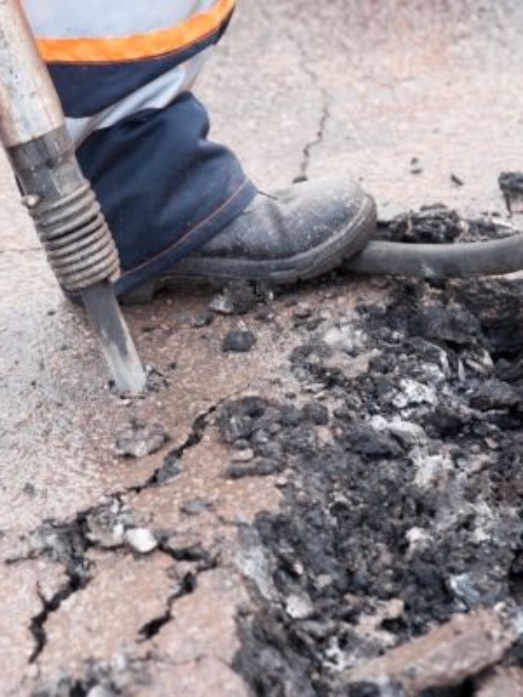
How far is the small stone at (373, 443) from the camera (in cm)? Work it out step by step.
Edges: (345, 432), (402, 454)
Real size ≈ 6.0 cm
Size in pixels = √((402 − 345)² + (454 − 432)²) = 61 px
Focal length ≈ 3230 px
Depth = focal length × real size ÷ size in pixels = 3230 × 6.0 ÷ 61 = 317.7 cm
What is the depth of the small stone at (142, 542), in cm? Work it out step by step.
Edges: (124, 540), (157, 540)
Real size ≈ 3.2 cm
Size in pixels = 157 − 124 = 33 px
Depth = focal length × real size ÷ size in pixels = 3230 × 3.2 ÷ 33 = 313.2 cm
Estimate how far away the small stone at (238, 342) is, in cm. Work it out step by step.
Edges: (222, 341), (255, 341)
Real size ≈ 3.4 cm
Size in pixels = 255 − 222 = 33 px
Depth = focal length × real size ÷ size in pixels = 3230 × 3.4 ÷ 33 = 332.8 cm
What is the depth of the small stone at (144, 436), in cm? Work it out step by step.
Edges: (114, 438), (168, 438)
Real size ≈ 5.4 cm
Size in pixels = 168 − 114 = 54 px
Depth = focal length × real size ÷ size in pixels = 3230 × 5.4 ÷ 54 = 323.0 cm
